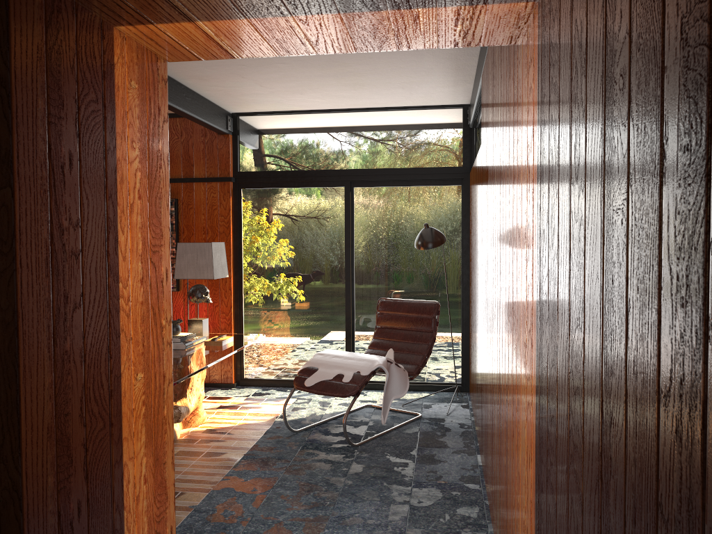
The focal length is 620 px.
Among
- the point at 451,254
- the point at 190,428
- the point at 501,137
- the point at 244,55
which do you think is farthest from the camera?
the point at 451,254

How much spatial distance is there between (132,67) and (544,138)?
3.83 feet

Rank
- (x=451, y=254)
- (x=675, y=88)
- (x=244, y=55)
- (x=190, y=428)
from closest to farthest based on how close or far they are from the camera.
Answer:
(x=675, y=88), (x=244, y=55), (x=190, y=428), (x=451, y=254)

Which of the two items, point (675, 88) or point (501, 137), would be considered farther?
point (501, 137)

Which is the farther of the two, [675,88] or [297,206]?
[297,206]

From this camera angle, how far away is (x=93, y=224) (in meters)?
1.57

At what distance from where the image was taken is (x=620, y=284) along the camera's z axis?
2.65 ft

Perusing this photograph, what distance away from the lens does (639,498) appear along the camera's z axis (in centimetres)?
73

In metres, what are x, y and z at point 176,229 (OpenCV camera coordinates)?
(-1.68, -0.35, 5.77)

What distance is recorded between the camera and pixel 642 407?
717 mm

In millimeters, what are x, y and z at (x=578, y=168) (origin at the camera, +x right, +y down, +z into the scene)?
(382, -169, 1057)

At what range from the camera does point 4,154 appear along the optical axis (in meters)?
1.28

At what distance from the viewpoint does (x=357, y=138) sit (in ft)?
18.5

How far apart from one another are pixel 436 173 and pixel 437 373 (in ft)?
5.97

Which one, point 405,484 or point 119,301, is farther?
point 405,484

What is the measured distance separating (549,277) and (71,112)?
3.88 ft

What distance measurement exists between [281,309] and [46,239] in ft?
14.5

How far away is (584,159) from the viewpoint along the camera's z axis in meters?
1.01

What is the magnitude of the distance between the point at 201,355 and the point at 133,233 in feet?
7.66

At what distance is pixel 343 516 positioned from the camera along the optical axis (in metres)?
3.07

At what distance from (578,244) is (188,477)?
313cm

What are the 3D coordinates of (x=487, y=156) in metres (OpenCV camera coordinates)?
(0.70, -0.59, 3.30)

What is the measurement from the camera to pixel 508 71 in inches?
86.7
